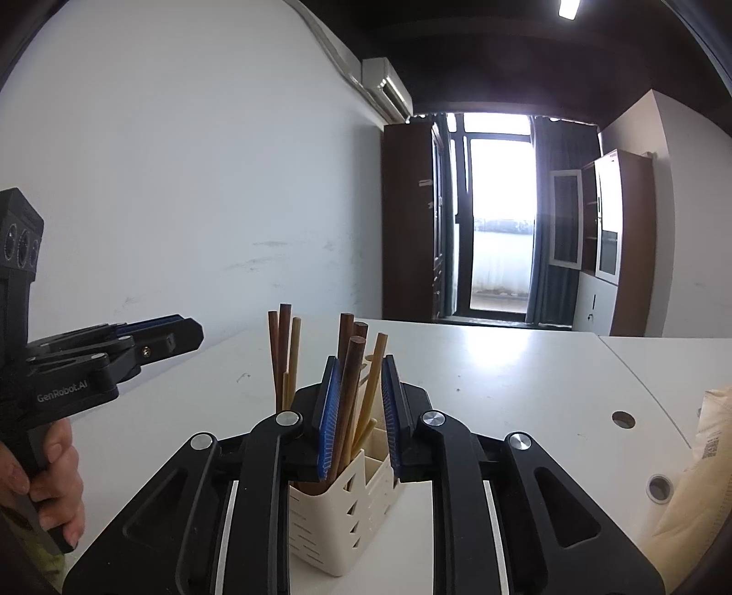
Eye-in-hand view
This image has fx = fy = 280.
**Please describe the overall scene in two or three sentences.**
The photo shows a room with a white table, on which a cream-coloured basket holds several brown sticks between the black jaws of a gripper. A hand on the left holds another black gripper device, and a tan package is partly visible on the right. In the background there are cabinets, dark curtains, a bright glass door or window and a wall-mounted air conditioner.

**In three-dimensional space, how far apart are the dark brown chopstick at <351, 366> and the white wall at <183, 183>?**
roughly 0.76 metres

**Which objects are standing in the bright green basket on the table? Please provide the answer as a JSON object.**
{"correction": "The basket is cream-coloured, not bright green.", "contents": "brown wooden sticks resembling chopsticks"}

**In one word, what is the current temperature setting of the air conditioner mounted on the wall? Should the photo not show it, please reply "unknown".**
Unknown

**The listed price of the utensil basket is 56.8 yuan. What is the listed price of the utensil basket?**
The listed price of the utensil basket is 56.8 yuan.

